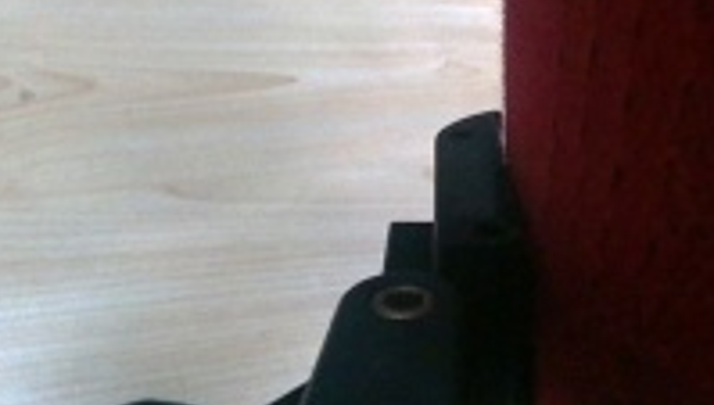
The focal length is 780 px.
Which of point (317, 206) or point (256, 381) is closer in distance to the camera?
point (256, 381)

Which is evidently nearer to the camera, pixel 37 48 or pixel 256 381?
pixel 256 381

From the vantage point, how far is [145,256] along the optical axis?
238 millimetres

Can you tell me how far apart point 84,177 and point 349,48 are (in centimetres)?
12.2

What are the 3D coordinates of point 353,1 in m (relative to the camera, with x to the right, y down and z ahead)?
(-0.001, -0.090, 0.348)

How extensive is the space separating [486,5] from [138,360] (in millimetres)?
241

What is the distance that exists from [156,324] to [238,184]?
0.190 feet

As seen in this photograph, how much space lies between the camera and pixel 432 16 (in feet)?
1.17

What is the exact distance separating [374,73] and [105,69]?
0.10m

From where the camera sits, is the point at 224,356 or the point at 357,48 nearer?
the point at 224,356

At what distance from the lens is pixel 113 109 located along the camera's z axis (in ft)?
0.89

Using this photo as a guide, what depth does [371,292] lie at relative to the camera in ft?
0.26

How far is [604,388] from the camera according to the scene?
0.234 feet

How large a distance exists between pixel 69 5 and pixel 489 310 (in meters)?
0.26

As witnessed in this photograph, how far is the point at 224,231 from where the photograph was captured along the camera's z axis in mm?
250

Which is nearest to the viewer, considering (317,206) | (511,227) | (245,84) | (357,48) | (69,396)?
(511,227)

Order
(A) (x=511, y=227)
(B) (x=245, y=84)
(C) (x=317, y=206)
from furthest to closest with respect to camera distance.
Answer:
(B) (x=245, y=84) → (C) (x=317, y=206) → (A) (x=511, y=227)

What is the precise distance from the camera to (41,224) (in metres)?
0.24

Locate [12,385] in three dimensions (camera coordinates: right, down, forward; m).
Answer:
(-0.083, 0.044, 0.205)

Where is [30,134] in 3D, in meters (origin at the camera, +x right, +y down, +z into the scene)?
(-0.101, -0.022, 0.257)

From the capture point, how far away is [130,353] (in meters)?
0.22

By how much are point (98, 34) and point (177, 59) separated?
0.095ft

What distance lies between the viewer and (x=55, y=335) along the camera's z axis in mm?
216
